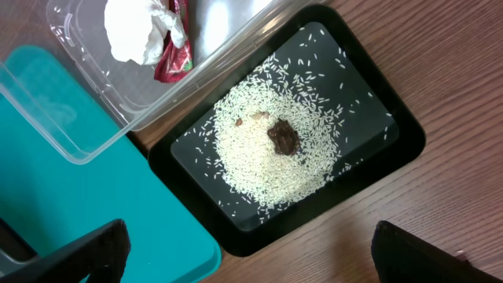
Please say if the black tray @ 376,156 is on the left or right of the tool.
right
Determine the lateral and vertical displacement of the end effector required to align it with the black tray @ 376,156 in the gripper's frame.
right by 5.9in, then down by 2.8in
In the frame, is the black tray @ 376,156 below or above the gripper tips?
above
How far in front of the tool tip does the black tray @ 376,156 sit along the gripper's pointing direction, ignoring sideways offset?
7.7in
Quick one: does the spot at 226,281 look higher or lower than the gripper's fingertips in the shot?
lower
